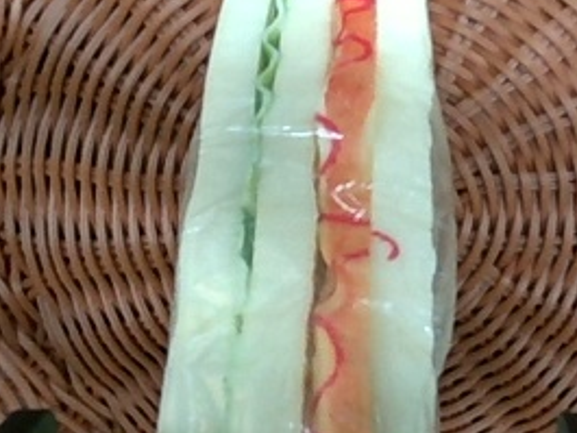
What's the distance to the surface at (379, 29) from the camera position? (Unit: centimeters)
~17.1 centimeters

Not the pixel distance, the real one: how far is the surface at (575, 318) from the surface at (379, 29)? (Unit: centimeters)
~12.2 centimeters

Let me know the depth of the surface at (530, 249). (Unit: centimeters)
~24.2 centimeters

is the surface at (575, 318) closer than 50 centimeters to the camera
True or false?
true

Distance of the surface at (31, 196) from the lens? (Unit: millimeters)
~258 millimeters

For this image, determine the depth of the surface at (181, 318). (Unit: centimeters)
~16.1 centimeters

